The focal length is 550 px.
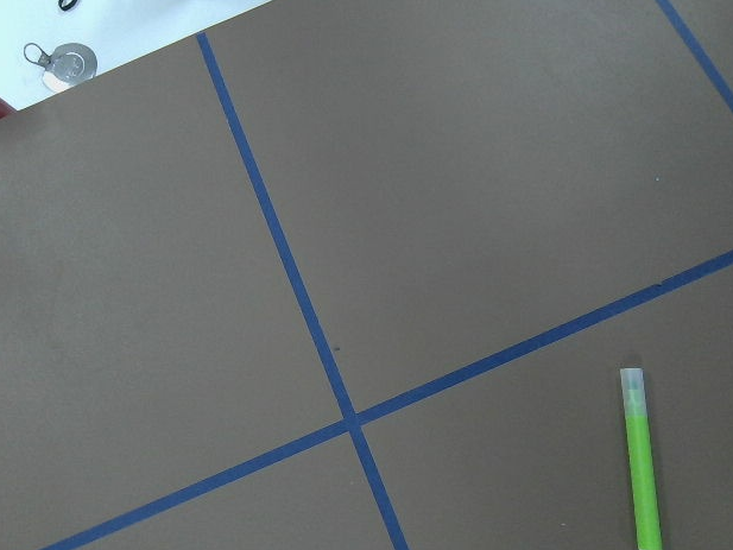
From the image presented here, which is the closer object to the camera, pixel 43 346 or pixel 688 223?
pixel 688 223

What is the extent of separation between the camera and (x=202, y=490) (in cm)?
43.8

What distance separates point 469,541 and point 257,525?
0.16 m

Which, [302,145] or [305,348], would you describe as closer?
[305,348]

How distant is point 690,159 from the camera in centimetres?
46.1

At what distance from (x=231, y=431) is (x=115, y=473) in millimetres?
100

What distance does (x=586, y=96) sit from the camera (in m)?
0.48

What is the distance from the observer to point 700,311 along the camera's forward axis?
431mm

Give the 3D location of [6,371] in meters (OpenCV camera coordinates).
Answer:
(-0.314, 0.084, 0.479)

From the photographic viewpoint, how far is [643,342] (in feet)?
1.41

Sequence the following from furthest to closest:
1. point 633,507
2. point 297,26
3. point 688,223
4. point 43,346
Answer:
1. point 297,26
2. point 43,346
3. point 688,223
4. point 633,507

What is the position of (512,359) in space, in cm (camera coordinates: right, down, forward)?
(11.6, 6.7, 43.8)

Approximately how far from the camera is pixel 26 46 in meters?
0.68

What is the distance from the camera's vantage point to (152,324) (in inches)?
18.72

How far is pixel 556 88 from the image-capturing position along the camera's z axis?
0.49 metres

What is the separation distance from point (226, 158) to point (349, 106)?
123mm

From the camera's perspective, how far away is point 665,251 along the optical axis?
1.461 feet

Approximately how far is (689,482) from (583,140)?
11.14 inches

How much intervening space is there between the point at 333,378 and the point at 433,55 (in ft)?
1.01

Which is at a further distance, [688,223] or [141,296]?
[141,296]

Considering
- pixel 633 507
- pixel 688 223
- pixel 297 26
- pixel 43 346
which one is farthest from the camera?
pixel 297 26

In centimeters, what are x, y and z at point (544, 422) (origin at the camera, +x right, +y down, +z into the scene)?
(13.7, 11.4, 42.4)

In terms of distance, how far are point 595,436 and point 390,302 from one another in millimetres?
188
